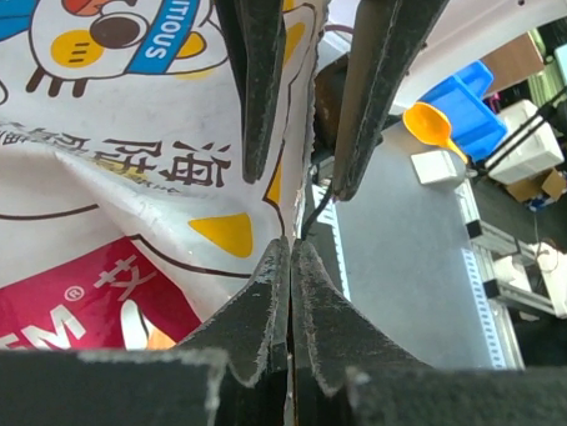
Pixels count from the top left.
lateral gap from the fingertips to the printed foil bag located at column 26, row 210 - 4 inches to the left
